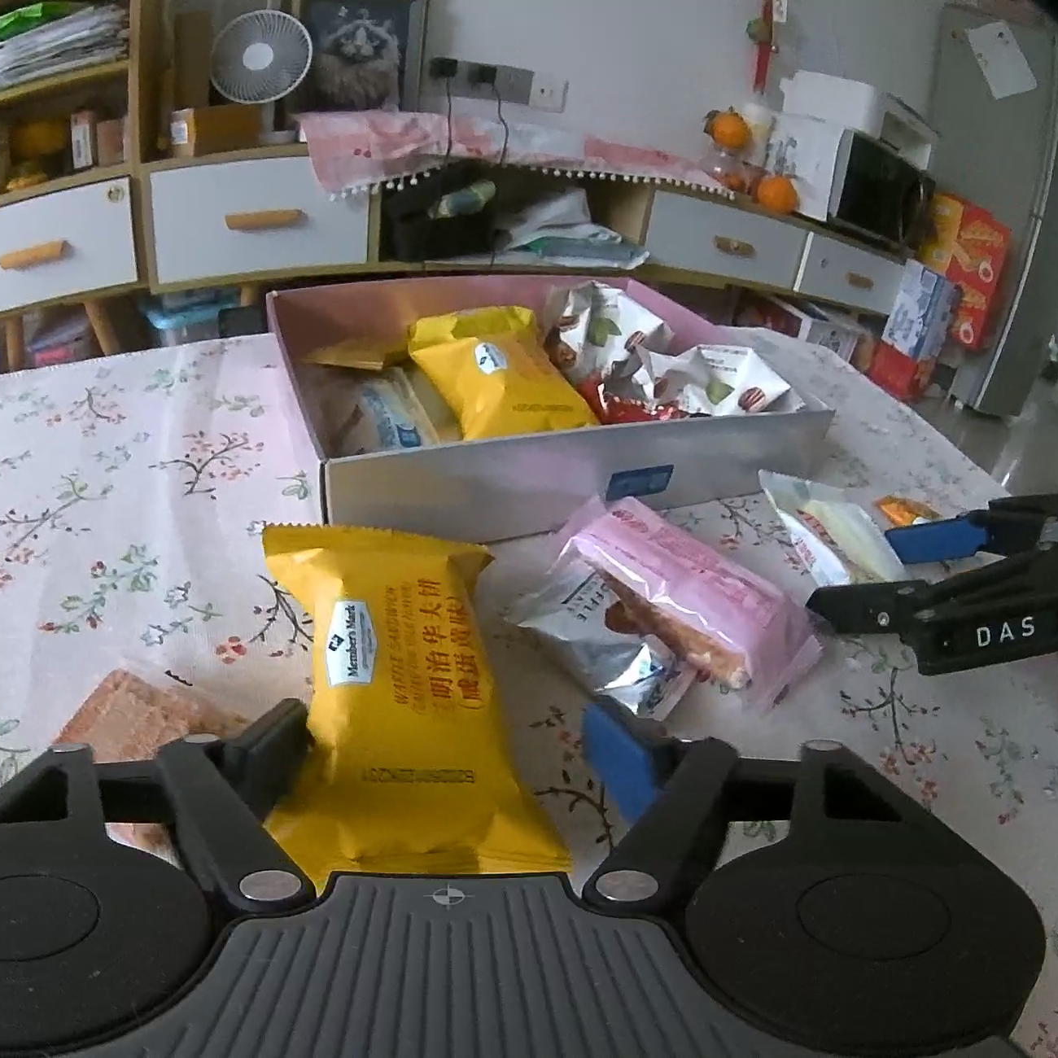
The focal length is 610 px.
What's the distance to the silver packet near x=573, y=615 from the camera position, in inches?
7.1 inches
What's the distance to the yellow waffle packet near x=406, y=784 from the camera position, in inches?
4.5 inches
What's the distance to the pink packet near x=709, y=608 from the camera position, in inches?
7.0 inches
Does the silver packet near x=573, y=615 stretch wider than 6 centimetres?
No
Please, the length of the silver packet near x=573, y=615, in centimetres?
5.7 centimetres
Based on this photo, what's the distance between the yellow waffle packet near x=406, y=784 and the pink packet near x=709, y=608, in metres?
0.113 metres
